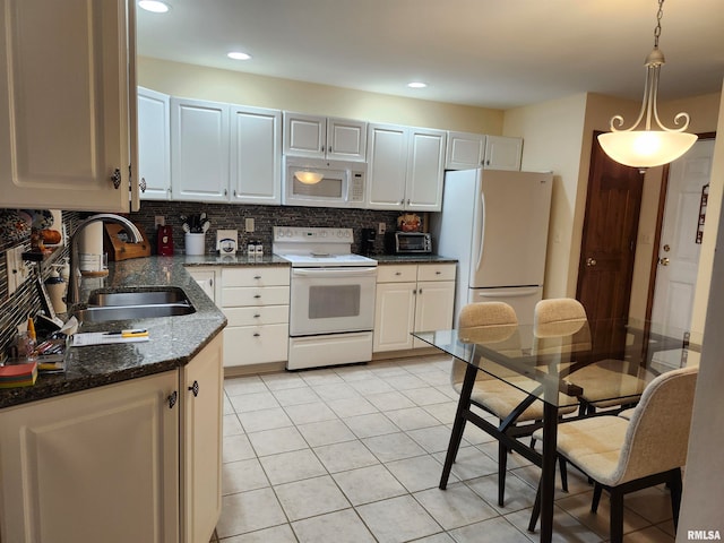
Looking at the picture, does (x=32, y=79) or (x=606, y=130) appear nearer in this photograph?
(x=32, y=79)

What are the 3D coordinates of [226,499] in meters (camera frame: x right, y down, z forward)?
(-0.61, 1.04, 2.21)

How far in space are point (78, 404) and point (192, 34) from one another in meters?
2.63

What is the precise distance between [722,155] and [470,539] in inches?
109

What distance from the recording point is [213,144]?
372 cm

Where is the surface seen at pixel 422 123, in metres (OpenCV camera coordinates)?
(0.58, -1.42, 4.66)

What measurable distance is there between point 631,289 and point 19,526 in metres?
4.94

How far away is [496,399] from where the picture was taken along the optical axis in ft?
7.68

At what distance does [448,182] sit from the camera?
14.9 feet

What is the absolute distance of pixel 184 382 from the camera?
1.47 m

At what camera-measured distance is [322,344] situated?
3967mm

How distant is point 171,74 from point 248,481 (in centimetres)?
305

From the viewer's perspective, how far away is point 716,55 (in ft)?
10.1

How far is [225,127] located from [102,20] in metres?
2.42

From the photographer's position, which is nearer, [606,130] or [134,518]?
[134,518]

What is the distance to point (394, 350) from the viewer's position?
430 centimetres

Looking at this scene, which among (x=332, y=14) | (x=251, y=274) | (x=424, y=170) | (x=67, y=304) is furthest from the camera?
(x=424, y=170)

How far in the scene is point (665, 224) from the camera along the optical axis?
4523mm

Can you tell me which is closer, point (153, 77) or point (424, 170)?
point (153, 77)

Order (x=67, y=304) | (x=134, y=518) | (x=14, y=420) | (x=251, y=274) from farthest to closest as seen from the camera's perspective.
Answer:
1. (x=251, y=274)
2. (x=67, y=304)
3. (x=134, y=518)
4. (x=14, y=420)

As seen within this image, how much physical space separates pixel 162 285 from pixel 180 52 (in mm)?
1888

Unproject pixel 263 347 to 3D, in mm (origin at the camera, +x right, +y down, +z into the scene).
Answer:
(-773, 596, 3789)

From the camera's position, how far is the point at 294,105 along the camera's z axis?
4.17 metres
